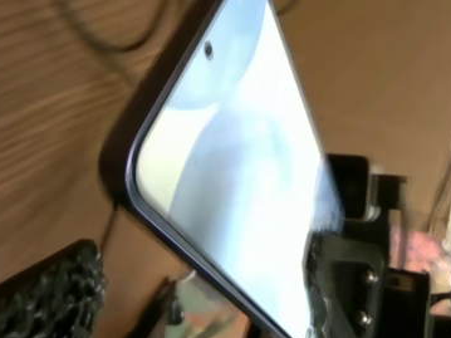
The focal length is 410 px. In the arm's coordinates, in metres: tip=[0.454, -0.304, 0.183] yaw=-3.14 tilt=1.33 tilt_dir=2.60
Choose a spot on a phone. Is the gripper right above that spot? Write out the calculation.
Phone: pixel (216, 174)
Spot straight below the gripper: (214, 239)
Gap right in the image: about 0.014 m
Gap up in the image: about 0.008 m
Image right, in the arm's axes = (cos(yaw), sin(yaw)) = (cos(-3.14), sin(-3.14)) = (-1.000, -0.002)
Image up, in the arm's axes = (-sin(yaw), cos(yaw)) = (0.002, -1.000)
Move = gap right * image right + gap up * image up = 0.014 * (-1.000, -0.002) + 0.008 * (0.002, -1.000) = (-0.014, -0.008) m
Goal = tip + move = (0.454, -0.304) + (-0.014, -0.008) = (0.440, -0.312) m
Distance to move = sqrt((-0.014)^2 + (-0.008)^2) = 0.016 m
Lined up (within 0.02 m)? 0.016 < 0.02, so yes
